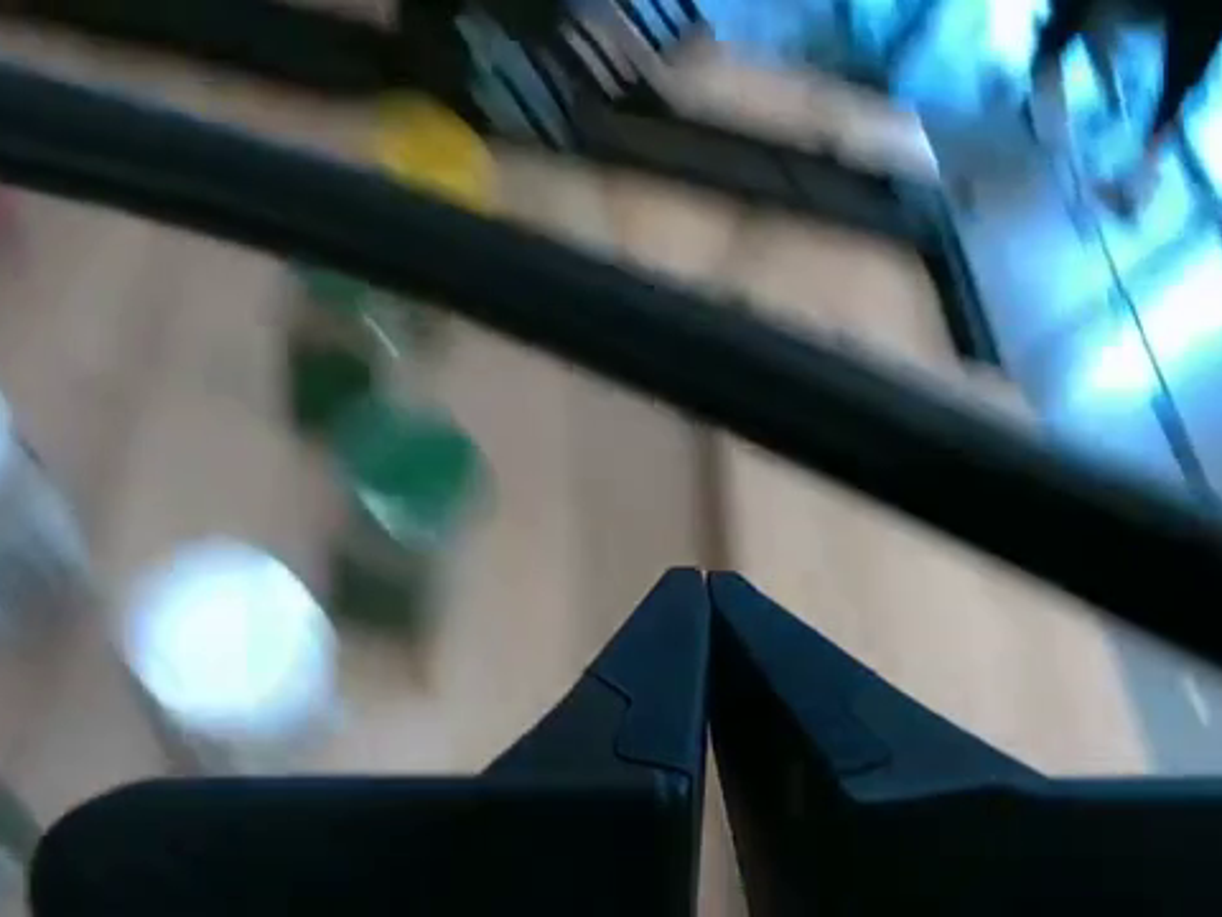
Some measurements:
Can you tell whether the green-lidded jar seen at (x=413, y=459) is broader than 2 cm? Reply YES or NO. YES.
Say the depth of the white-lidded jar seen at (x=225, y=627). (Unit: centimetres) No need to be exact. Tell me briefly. 21 cm, roughly.
